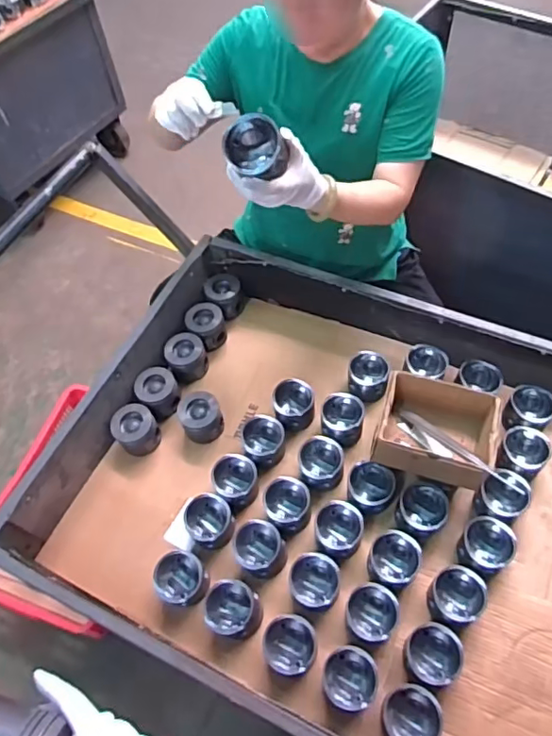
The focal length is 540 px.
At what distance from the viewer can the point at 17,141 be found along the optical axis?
79.46 inches

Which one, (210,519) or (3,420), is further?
(3,420)

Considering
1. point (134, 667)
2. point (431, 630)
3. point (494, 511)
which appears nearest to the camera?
point (431, 630)

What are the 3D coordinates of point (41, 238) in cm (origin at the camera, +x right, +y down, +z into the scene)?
(-93.3, -51.5, 216.9)

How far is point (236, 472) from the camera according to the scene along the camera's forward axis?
1028 mm

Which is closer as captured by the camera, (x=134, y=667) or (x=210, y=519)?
(x=210, y=519)

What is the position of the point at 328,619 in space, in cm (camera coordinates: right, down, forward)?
(8.9, 42.1, 91.4)

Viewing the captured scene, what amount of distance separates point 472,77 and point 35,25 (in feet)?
5.02

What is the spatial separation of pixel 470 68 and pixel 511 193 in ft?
2.74

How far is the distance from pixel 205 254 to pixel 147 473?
0.50 metres

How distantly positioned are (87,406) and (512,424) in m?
0.82

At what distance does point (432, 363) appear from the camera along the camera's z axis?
1.12 m

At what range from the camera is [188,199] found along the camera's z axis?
239.1 cm

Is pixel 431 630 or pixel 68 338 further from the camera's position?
pixel 68 338

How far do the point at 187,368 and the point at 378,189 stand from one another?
1.778 feet

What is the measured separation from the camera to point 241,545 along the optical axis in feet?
3.16

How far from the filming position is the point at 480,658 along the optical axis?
2.818 ft

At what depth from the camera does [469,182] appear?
1.41 metres

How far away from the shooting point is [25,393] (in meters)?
1.83

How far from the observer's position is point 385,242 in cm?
123.0

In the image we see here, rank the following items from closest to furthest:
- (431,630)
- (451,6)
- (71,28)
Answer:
(431,630)
(451,6)
(71,28)

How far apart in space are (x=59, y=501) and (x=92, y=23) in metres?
1.88

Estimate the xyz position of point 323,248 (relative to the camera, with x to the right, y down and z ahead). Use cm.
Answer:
(10.5, -26.6, 121.1)
